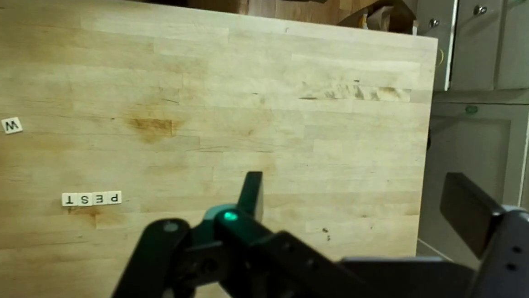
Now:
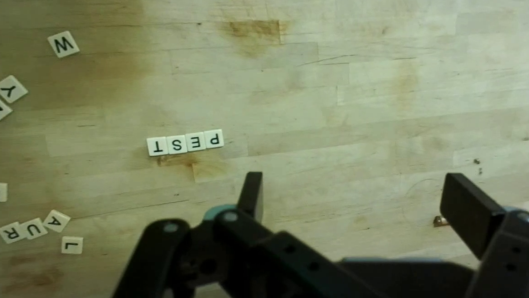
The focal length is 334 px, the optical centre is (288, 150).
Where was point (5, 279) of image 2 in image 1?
out of view
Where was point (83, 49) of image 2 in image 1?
[25, 129]
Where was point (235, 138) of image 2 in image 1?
[131, 198]
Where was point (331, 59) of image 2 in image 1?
[209, 148]
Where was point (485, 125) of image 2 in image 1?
[330, 203]
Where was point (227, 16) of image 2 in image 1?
[134, 115]
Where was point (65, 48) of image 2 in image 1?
[12, 128]
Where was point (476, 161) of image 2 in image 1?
[324, 229]
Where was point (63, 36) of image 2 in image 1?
[13, 120]
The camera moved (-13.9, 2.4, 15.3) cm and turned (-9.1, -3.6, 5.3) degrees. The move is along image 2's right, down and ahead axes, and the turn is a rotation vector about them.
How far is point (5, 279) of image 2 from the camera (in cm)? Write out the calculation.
Same point in image 1: out of view, so can't triangulate
Depth by eye ≈ 34.7 cm
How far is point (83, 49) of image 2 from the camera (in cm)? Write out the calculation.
Same point in image 1: (25, 129)
Lens distortion: small
With the camera's turn undone = (25, 129) rotated by (9.1, 3.6, -5.3) degrees = (50, 100)
Shift in y = 100 - 49 = 51 px
Pixels from centre = 100 - 150 = -50 px
Depth = (focal length · move down - pixels from centre · move ahead) / shift = (334 · 2.4 - (-50) · 15.3) / 51 = (801.6 - (-765)) / 51 = 1566.6 / 51 = 30.7 cm
